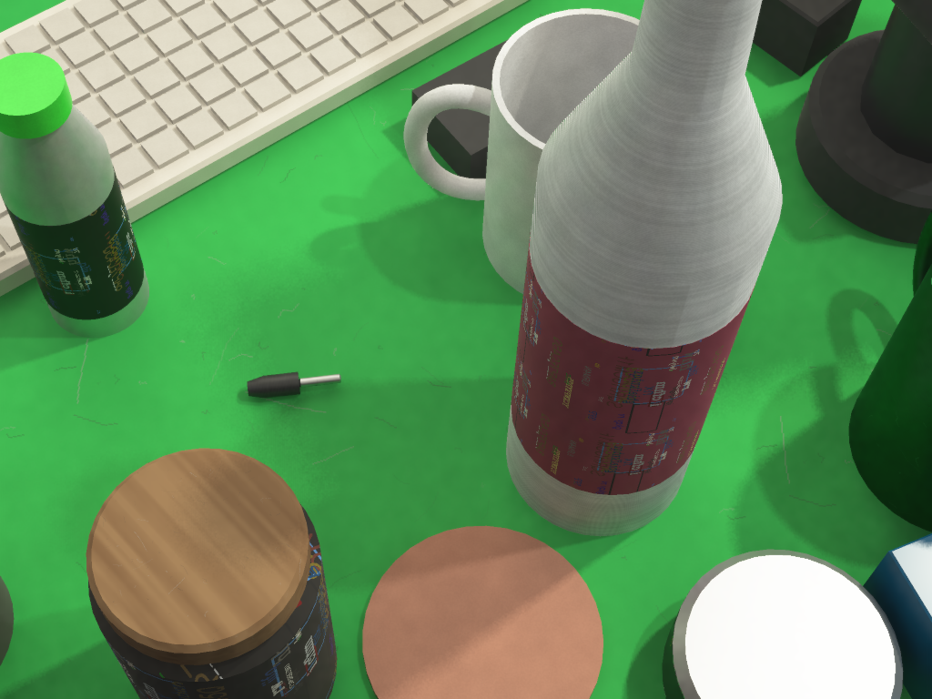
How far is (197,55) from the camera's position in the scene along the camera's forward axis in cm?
68.0

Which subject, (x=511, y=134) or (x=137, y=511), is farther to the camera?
(x=511, y=134)

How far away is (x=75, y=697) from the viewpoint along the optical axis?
53.5 cm

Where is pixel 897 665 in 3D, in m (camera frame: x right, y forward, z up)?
(0.158, 0.516, -0.116)

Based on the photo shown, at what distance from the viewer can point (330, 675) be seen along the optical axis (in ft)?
1.71

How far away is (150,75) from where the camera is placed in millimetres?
672

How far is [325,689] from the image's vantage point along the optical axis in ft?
1.70

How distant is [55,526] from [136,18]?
0.865ft

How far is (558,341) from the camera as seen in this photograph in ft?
1.53

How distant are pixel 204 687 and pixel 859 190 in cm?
37.2

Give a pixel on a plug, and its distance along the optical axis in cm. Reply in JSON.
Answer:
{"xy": [286, 384], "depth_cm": 59.7}

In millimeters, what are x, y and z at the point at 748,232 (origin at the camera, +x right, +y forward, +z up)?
(83, 415, 35)

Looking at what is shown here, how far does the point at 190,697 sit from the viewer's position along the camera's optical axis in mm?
449

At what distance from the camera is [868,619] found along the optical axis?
52.3 centimetres

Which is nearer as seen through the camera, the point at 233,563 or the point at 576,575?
the point at 233,563

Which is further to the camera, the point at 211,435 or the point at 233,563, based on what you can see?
the point at 211,435

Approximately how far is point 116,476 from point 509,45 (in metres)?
0.24

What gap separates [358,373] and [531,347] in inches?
5.52
